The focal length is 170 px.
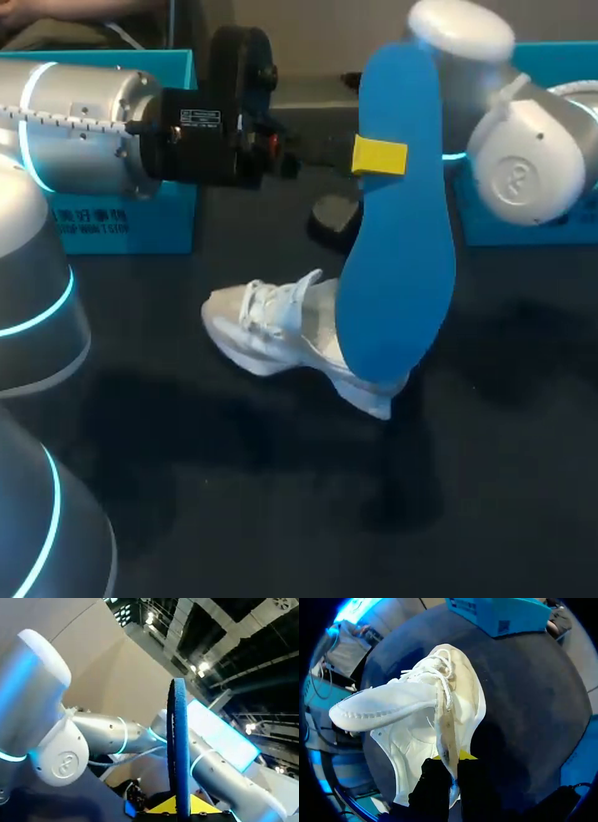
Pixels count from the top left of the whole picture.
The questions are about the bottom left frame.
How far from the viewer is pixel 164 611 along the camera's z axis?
298.75 inches

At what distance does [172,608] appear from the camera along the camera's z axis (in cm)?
697.7

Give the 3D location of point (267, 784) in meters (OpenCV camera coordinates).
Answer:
(1.882, 1.205, 1.998)

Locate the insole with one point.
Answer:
[178,737]

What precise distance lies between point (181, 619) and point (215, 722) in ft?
23.251

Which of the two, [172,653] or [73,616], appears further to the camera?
[172,653]

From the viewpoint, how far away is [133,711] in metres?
2.298

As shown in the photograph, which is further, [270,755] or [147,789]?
[270,755]

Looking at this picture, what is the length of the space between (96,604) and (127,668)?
112.7 centimetres

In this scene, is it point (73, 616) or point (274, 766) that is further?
point (274, 766)

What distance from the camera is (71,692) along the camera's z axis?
95.10 inches

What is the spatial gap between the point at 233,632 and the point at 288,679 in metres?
2.863

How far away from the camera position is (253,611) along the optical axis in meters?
4.016

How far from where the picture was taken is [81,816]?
1.759 feet

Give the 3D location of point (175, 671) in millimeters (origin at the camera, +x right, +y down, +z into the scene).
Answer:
(1456, -2262, 9573)

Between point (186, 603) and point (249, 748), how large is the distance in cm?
690.5

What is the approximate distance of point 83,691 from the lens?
240.5 cm

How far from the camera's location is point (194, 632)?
23.722ft
